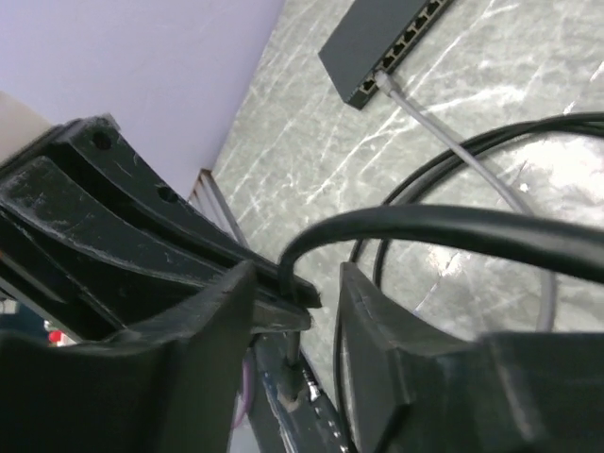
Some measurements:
Left or right: where is the black TP-LINK switch at (378, 32) relative to the jaws? right
Robot, how far forward along the gripper's axis is the black TP-LINK switch at (378, 32) from your fingertips? Give it in mm. 300
